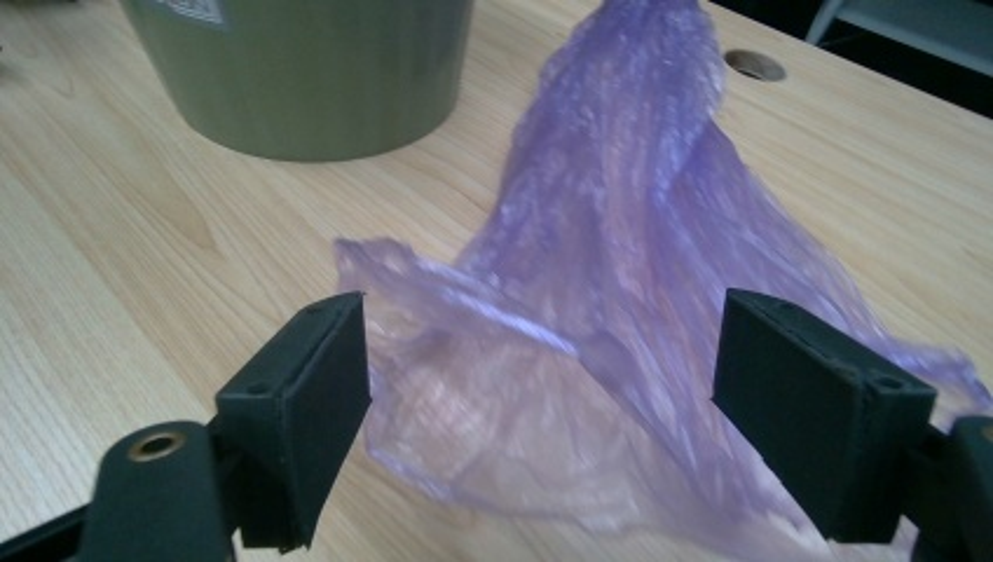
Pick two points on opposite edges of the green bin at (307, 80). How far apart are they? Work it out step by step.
Actual size: about 14.4 cm
Opposite edges: (162, 80), (457, 80)
Size in the image = 457 - 162 = 295 px
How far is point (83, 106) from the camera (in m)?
0.263
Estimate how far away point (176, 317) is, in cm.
19.2
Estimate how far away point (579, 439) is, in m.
0.179
